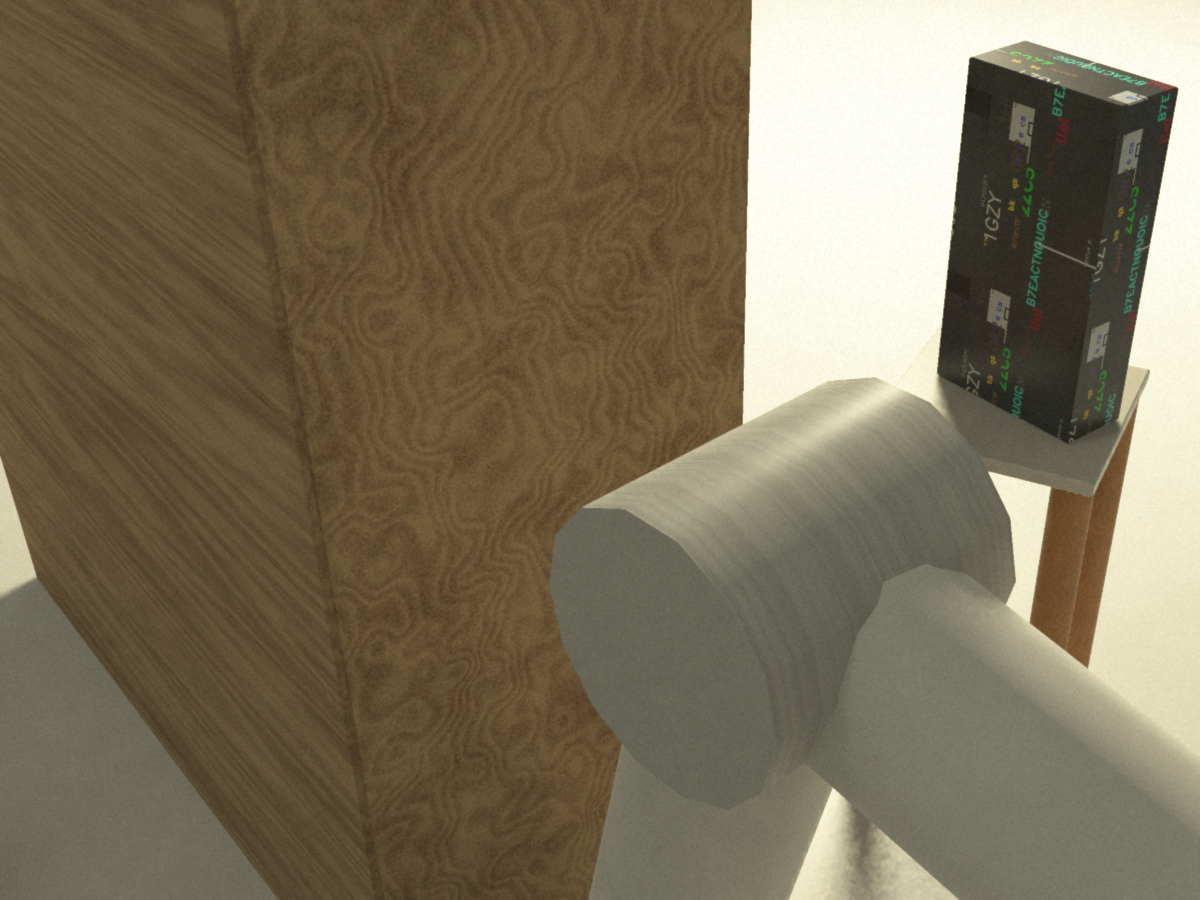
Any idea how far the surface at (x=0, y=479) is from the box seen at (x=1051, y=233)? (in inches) 33.8 in
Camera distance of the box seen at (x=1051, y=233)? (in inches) 27.9 in
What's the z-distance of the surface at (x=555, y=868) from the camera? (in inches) 29.2 in
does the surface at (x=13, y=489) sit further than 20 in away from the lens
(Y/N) Y
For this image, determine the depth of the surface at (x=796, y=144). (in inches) 68.4 in
